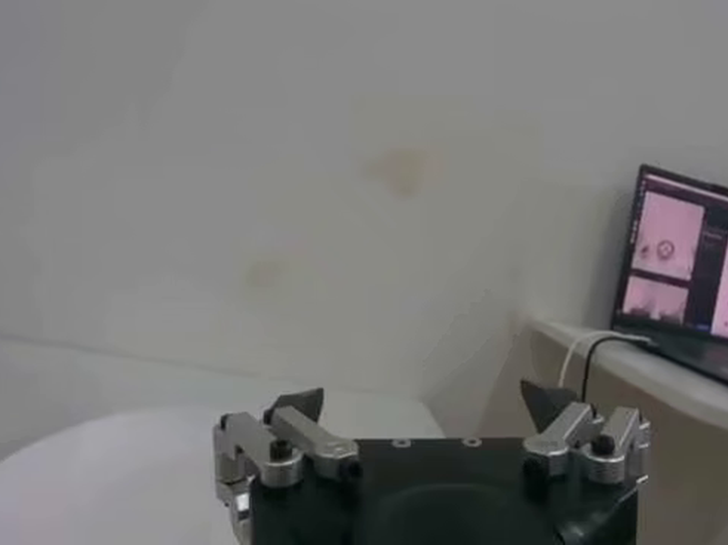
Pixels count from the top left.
The spot at pixel 365,397 appears at a camera distance of 694mm.
From the viewpoint of this photo, the spot at pixel 476,248 is 726mm away.
In the real scene, the spot at pixel 365,397 and the spot at pixel 74,511 are separated by 401mm, point to point.
The segment joining the spot at pixel 168,62 and the spot at pixel 278,296 has a length of 330mm.
The spot at pixel 74,511 appears at a camera distance of 347mm.
The estimated distance from the spot at pixel 405,422 to the spot at pixel 476,248 is 277mm.
Along the camera's viewing axis, the spot at pixel 278,296 is 689mm out.
The range from the camera to the spot at pixel 604,452 is 145mm.
